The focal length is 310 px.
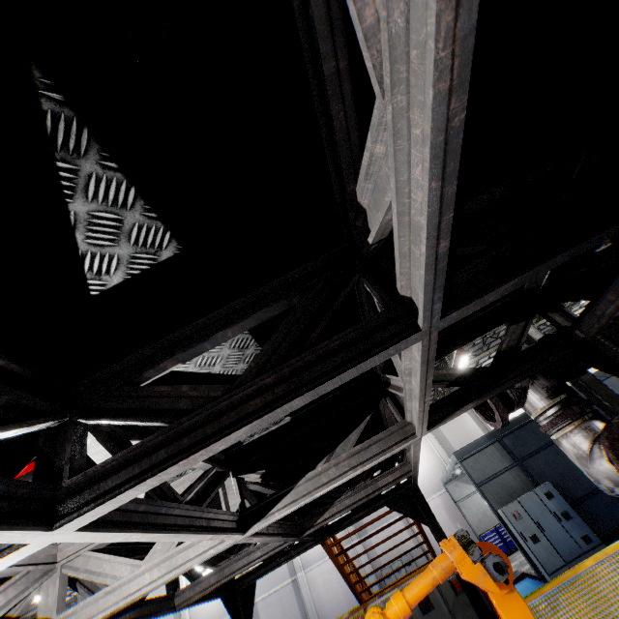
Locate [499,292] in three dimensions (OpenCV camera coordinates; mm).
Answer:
(942, -84, 1534)

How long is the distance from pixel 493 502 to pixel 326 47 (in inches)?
611

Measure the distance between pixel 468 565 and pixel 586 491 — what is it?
42.7ft

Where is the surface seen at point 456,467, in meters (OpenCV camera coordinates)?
(7.22, 7.79, 15.25)

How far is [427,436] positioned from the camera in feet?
73.4

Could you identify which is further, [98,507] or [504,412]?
[504,412]

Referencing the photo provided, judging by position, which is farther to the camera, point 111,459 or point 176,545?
point 176,545

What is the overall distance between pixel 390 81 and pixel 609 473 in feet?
11.5

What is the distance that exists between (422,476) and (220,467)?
22.4 metres

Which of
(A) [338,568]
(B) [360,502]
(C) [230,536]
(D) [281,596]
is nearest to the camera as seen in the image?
(C) [230,536]

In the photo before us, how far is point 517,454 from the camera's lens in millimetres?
12703

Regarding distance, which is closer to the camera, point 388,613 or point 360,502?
point 388,613

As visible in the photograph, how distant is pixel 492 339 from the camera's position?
19.5 metres

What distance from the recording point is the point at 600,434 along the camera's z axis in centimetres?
257

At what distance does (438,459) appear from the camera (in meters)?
21.6

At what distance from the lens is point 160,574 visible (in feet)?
9.70

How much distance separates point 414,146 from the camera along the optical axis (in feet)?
2.98

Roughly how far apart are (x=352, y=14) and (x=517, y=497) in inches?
623

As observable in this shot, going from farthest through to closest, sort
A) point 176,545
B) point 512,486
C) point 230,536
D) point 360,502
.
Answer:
point 512,486, point 360,502, point 176,545, point 230,536

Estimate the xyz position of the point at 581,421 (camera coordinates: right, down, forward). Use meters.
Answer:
(2.54, 1.04, 2.89)

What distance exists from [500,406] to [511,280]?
7.15 feet

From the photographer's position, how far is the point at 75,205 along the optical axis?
1.27 m

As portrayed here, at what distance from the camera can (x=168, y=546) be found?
308cm
